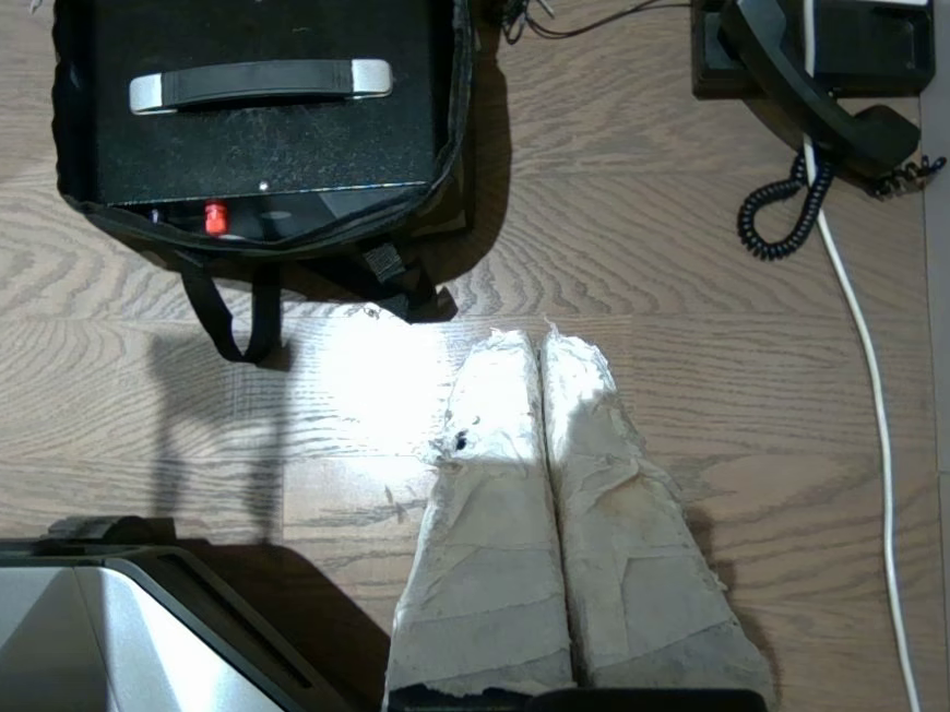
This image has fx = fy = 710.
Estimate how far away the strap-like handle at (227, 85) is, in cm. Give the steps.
Real size ≈ 19.9 cm
Opposite edges: (129, 93), (390, 73)
Size in the image = √((390 − 129)² + (93 − 73)²) = 262 px
Distance = focal length × real size ÷ size in the image = 710 × 19.9 ÷ 262 = 53.9 cm
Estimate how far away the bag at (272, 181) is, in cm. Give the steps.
Real size ≈ 30.7 cm
Opposite edges: (58, 181), (468, 181)
Size in the image = 468 − 58 = 410 px
Distance = focal length × real size ÷ size in the image = 710 × 30.7 ÷ 410 = 53.2 cm
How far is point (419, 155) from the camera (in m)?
0.530
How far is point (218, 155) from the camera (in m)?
0.533
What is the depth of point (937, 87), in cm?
63.9
